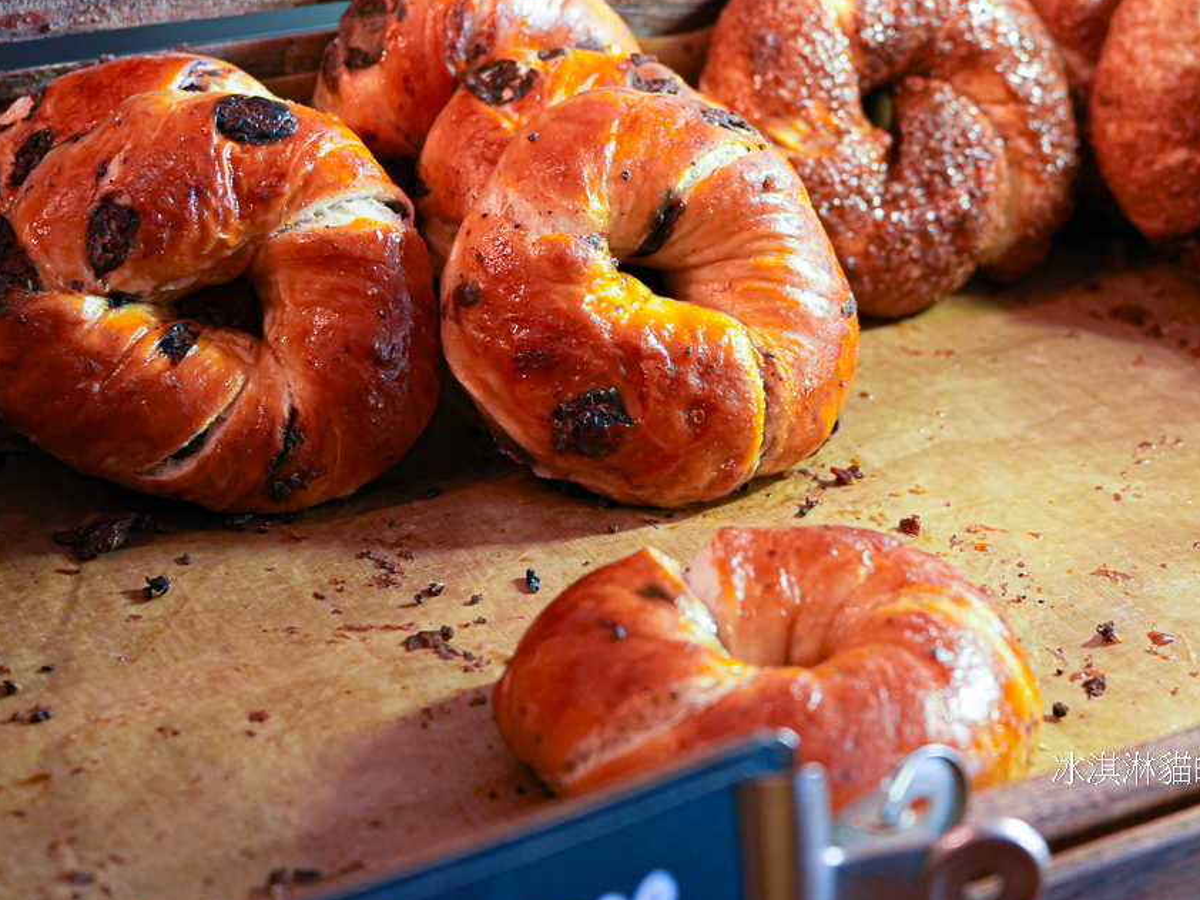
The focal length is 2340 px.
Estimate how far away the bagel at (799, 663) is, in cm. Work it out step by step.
Edges: (495, 694), (1039, 694)
Physical size ≈ 10.6 cm
Size in pixels = 1039 - 495 = 544 px
Depth = focal length × physical size / size in pixels = 2340 × 10.6 / 544 = 45.6 cm
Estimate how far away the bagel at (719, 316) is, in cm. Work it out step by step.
Edges: (441, 300), (856, 303)
Physical size ≈ 9.7 cm
Size in pixels = √((856 - 441)² + (303 - 300)²) = 415 px
Depth = focal length × physical size / size in pixels = 2340 × 9.7 / 415 = 54.7 cm
